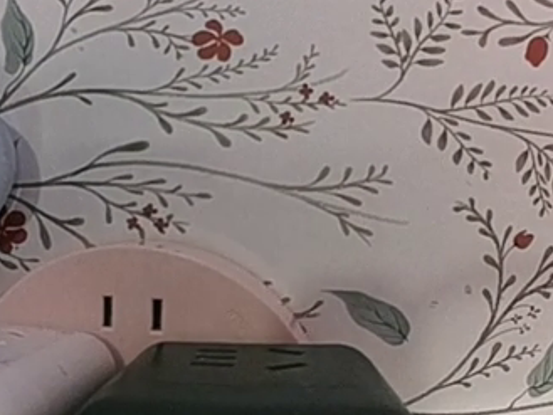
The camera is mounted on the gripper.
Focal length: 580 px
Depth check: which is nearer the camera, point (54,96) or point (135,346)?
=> point (135,346)
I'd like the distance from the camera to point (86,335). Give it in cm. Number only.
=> 13.2
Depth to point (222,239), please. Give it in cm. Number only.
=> 16.6
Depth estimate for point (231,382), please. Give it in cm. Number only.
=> 9.2
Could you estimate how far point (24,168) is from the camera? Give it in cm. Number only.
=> 16.7
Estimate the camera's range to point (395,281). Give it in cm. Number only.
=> 16.5
